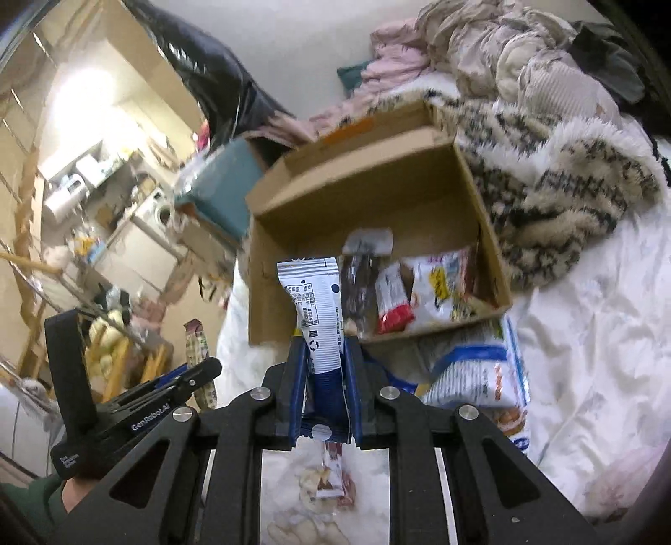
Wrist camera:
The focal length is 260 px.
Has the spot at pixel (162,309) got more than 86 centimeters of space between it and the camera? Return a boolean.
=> true
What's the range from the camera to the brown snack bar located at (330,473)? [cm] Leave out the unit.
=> 20.4
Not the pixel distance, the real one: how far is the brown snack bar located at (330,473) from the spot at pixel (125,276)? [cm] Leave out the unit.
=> 262.4
